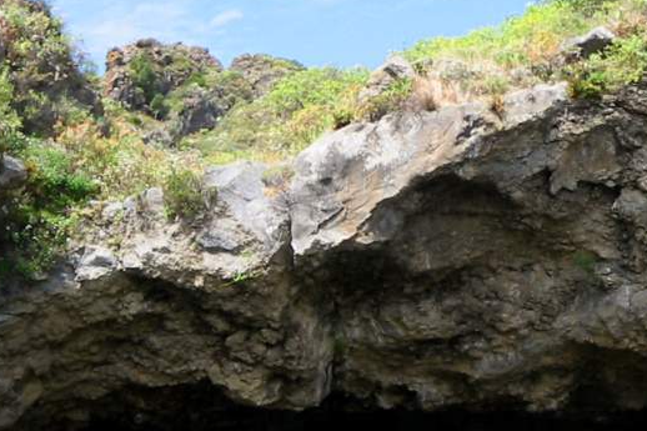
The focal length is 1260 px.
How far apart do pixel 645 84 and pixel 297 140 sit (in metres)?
5.62

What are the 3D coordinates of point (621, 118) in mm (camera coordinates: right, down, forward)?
(4420, -1445, 18528)

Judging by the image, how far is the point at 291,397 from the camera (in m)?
20.5

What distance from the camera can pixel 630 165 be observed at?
1875cm

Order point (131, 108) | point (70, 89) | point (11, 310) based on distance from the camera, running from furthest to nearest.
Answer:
point (131, 108) > point (70, 89) > point (11, 310)

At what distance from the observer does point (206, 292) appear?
18999mm

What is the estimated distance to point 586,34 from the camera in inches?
740

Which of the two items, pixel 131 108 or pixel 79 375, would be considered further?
pixel 131 108

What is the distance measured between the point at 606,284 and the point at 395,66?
475cm

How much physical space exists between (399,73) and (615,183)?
3689 millimetres

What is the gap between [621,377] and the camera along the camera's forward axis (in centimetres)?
2144

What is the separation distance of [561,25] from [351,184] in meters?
6.43

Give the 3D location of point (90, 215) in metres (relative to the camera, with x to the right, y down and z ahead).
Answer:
(-3.53, 0.00, 19.26)

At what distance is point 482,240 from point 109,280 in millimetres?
5718

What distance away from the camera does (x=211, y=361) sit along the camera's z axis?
20.1 meters

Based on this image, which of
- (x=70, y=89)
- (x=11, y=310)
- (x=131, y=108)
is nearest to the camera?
(x=11, y=310)

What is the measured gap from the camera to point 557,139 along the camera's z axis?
18468 millimetres

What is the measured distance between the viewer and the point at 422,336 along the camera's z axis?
66.4ft

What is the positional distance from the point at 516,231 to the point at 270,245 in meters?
3.85

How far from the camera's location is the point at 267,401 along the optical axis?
20.4 m

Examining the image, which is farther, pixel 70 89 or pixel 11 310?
pixel 70 89

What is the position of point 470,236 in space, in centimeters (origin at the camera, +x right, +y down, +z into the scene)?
(227, 33, 1943)

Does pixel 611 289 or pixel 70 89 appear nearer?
pixel 611 289
